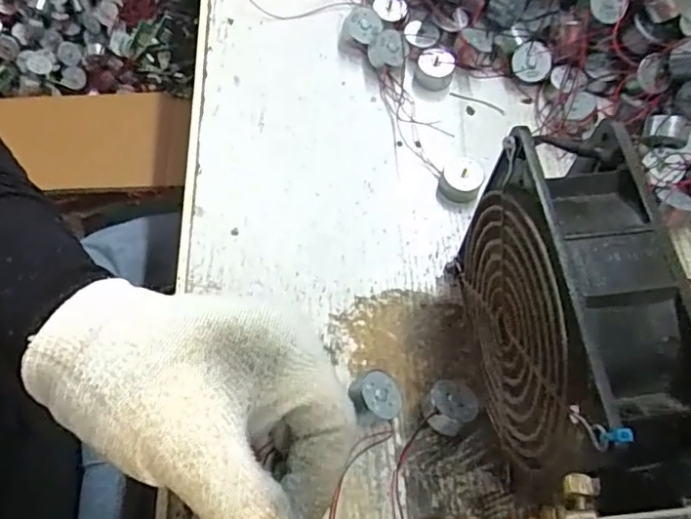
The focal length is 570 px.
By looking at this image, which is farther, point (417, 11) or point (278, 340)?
point (417, 11)

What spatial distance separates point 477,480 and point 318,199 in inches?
6.73

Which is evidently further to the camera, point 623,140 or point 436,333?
point 436,333

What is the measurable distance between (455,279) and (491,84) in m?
0.138

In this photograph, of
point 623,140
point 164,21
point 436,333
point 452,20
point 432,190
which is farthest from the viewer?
point 164,21

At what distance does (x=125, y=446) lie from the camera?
18.1 centimetres

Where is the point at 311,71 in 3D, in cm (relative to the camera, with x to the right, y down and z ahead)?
(-2.2, -12.2, 37.0)

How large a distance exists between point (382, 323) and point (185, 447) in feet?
0.471

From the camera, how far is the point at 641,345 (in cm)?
18.4

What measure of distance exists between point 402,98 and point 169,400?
0.809 feet

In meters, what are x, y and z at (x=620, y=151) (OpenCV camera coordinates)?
(0.102, -0.040, 0.212)

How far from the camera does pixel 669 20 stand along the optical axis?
0.336 m

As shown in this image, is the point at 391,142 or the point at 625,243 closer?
the point at 625,243

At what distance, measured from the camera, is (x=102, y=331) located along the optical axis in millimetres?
195

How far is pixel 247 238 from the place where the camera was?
0.320 meters

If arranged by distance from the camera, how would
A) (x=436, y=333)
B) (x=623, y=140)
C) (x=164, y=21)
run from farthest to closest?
(x=164, y=21), (x=436, y=333), (x=623, y=140)

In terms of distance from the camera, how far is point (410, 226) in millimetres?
326

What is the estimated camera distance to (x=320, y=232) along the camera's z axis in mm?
322

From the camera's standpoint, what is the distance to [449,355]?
297mm

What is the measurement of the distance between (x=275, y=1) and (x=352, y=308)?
0.229m

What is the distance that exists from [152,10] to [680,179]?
0.494 meters

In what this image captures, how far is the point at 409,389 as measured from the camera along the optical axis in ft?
0.947

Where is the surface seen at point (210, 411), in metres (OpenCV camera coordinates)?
(-0.044, 0.049, 0.186)
